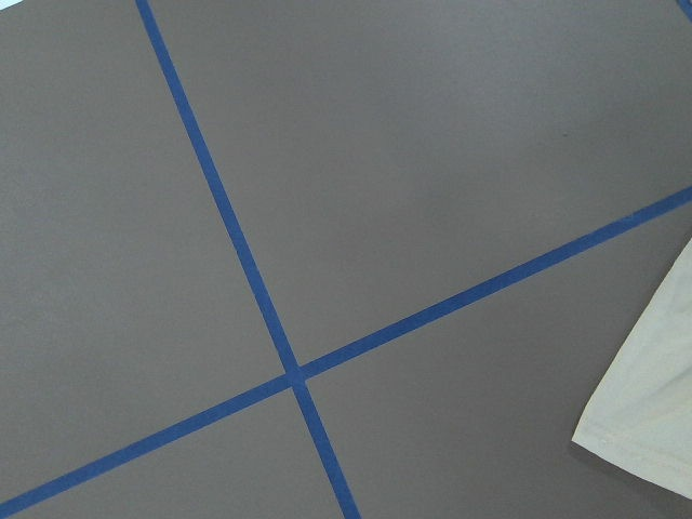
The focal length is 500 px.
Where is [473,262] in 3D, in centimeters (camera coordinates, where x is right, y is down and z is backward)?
(9.2, 0.0, -36.4)

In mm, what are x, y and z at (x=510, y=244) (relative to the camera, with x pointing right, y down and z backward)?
(119, -13, -365)

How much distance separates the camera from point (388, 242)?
37.1 cm

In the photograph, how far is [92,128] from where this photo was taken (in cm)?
40.9

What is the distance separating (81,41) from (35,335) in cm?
25.1

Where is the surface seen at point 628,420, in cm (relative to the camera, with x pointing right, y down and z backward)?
(18.5, 10.3, -32.9)

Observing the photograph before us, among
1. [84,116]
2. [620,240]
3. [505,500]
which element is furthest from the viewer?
[84,116]

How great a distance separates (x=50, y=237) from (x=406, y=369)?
0.949 ft

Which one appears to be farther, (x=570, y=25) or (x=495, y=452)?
(x=570, y=25)

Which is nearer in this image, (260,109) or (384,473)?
(384,473)

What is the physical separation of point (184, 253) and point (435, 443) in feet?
0.742

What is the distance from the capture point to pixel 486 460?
33.3cm

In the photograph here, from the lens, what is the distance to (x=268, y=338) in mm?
360

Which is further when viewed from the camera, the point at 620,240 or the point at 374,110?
the point at 374,110

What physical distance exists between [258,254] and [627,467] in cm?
28.7

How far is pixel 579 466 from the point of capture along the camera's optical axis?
32.8cm

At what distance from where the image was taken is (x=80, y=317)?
0.373 m

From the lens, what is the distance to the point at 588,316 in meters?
0.350

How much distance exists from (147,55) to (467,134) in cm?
27.3

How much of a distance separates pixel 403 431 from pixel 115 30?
15.88 inches

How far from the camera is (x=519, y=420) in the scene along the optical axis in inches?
13.27

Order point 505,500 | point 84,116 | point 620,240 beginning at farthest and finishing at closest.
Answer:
point 84,116 > point 620,240 > point 505,500

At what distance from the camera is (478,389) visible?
34.3 cm
